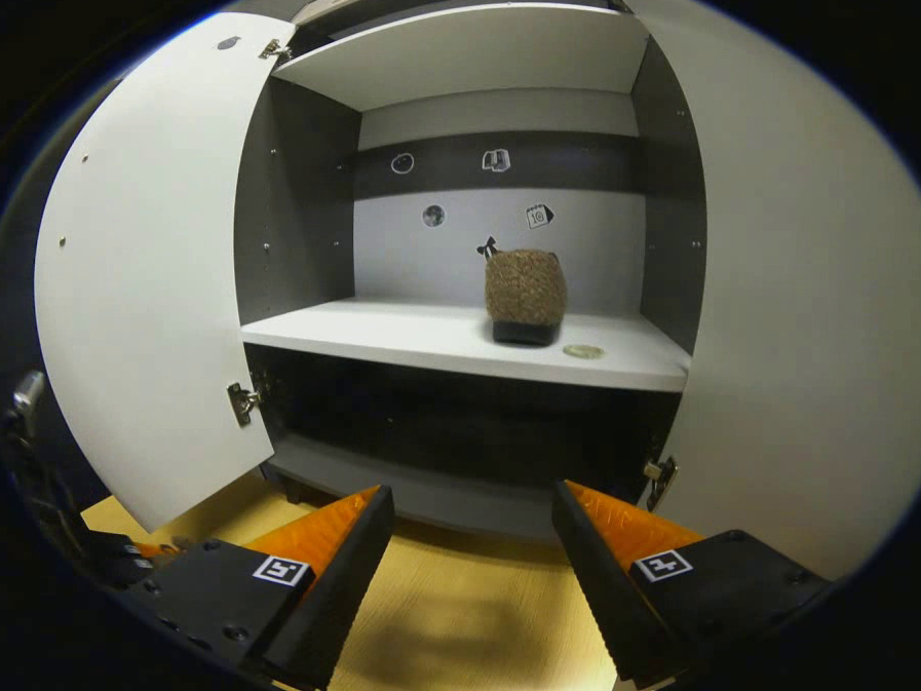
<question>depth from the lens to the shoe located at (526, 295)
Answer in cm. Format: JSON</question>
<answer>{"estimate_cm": 24.8}</answer>
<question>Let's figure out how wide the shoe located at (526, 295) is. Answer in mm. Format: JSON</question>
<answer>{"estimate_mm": 66}</answer>
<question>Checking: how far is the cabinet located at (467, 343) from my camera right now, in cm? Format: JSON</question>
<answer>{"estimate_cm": 28.3}</answer>
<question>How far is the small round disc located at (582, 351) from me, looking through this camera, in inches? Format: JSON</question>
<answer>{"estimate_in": 10.2}</answer>
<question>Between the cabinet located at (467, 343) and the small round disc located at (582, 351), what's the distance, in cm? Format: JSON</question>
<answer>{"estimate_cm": 9.8}</answer>
